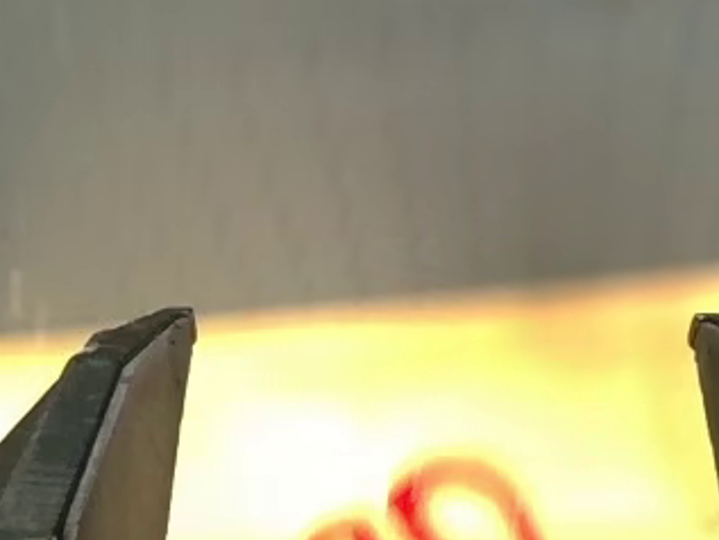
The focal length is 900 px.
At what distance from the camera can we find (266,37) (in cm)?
27.9

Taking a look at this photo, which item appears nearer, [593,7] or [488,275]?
[593,7]

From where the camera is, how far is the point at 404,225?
34.2 cm

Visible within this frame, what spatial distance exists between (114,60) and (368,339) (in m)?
0.16

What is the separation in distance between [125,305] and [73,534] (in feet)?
1.02

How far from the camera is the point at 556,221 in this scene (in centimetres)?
33.9

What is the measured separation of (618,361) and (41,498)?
11.90 inches

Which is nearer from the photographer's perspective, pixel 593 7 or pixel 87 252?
pixel 593 7

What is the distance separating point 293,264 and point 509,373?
97 millimetres

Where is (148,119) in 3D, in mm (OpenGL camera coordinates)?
(-70, 50, -304)

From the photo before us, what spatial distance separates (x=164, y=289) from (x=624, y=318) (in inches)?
7.46

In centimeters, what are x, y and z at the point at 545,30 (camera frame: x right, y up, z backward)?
(5.7, 7.3, -27.6)

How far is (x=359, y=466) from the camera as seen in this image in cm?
34.3

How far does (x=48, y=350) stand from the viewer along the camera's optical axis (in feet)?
1.32

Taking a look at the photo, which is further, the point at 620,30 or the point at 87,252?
the point at 87,252

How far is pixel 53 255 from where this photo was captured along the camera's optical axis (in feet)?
1.17

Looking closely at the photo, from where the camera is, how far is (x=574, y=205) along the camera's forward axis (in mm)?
333

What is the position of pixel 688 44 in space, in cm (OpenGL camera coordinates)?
(10.3, 7.0, -27.9)

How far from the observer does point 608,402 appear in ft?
1.13

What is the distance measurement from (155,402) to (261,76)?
19.7 cm

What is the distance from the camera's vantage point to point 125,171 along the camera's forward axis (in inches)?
12.70
